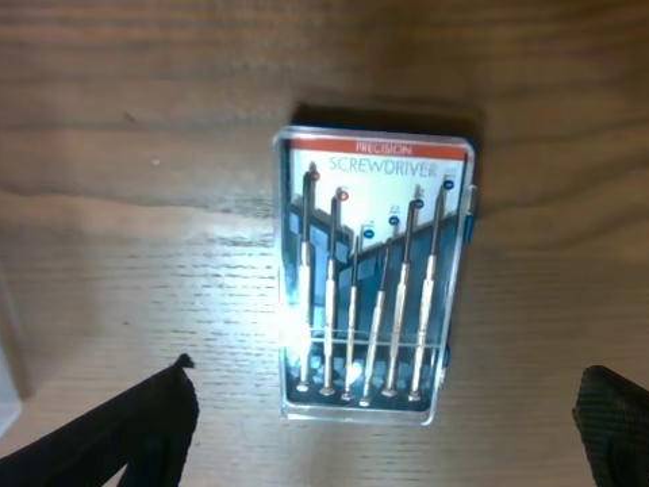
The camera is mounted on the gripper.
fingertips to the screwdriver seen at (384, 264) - 89 millimeters.
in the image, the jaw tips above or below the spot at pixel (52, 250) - Below.
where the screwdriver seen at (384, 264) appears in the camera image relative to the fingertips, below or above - Above.
